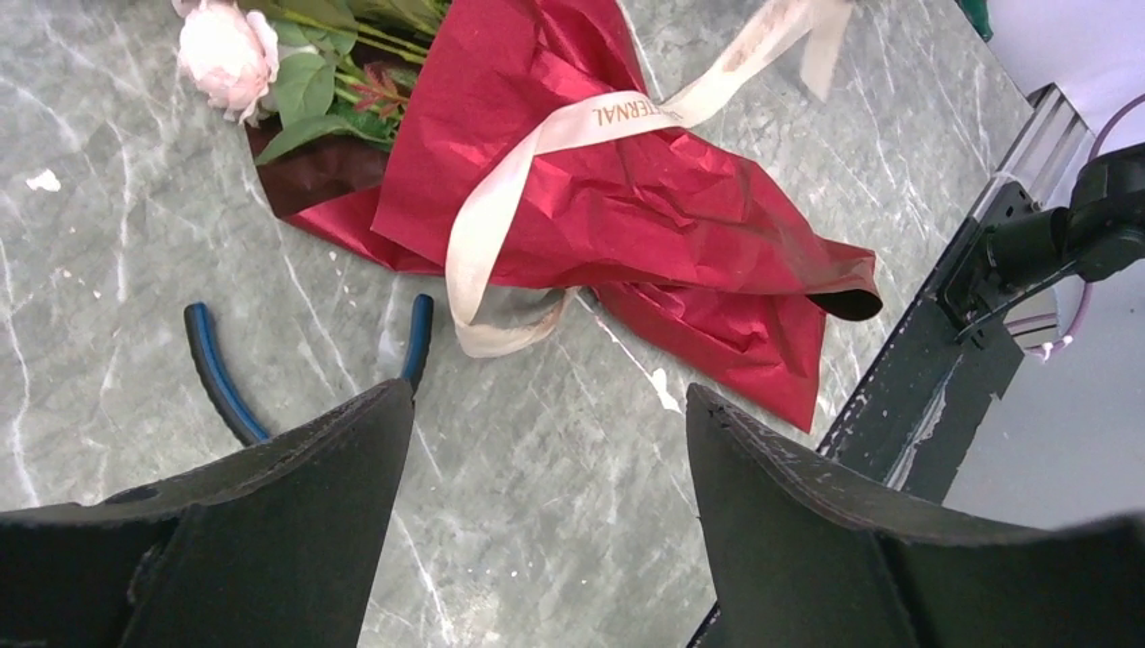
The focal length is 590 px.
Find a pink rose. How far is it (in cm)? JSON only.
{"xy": [228, 41], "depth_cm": 27.9}
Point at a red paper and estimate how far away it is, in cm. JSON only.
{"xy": [658, 222], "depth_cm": 34.0}
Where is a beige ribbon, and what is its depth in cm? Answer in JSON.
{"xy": [613, 115], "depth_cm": 33.0}
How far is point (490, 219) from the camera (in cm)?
28.4
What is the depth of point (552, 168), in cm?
32.1
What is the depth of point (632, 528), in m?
0.368
